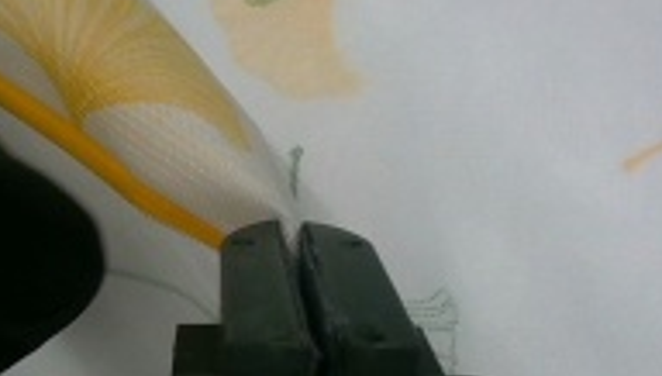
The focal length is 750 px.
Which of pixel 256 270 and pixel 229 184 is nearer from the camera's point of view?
pixel 256 270

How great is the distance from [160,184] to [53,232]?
2.8cm

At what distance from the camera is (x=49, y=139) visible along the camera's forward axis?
143 millimetres

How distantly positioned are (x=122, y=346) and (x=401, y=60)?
0.097m

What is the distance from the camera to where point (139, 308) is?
0.145 m

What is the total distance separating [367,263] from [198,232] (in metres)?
0.049

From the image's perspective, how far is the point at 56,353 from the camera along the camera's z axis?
13.7 cm

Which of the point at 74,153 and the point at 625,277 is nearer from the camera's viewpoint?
the point at 74,153

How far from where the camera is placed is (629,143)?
0.633 ft

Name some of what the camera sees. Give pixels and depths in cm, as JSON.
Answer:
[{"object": "leaf cloth", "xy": [563, 87], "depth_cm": 19.5}]

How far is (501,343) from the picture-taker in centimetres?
16.7

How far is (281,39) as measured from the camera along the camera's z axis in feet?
0.610

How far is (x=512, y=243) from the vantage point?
0.580 ft

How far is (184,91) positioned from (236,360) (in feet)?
0.247

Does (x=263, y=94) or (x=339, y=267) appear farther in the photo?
(x=263, y=94)

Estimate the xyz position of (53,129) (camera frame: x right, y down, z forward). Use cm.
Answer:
(-5.4, -1.2, 14.1)

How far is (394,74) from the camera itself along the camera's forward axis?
18.8cm

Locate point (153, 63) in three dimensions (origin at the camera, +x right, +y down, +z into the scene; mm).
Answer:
(-34, -24, 143)
